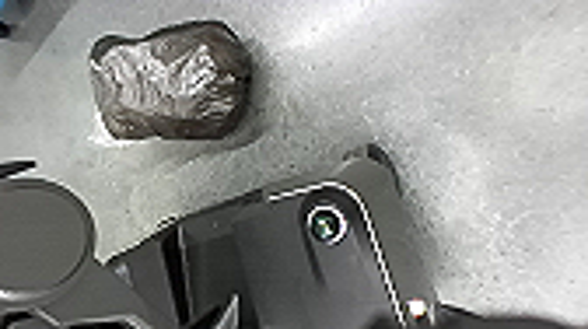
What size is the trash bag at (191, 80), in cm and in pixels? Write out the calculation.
Real size: about 33.1 cm
Opposite edges: (92, 80), (250, 80)
Size in the image = 250 - 92 = 158 px
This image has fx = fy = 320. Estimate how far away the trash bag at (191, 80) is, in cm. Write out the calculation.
Distance = focal length * real size / size in the image = 320 * 33.1 / 158 = 67.0 cm
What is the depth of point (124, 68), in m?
0.660
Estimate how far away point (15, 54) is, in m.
1.279
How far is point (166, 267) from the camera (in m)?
0.615
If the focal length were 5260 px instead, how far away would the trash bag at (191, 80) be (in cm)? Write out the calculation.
Distance = focal length * real size / size in the image = 5260 * 33.1 / 158 = 1101.9 cm
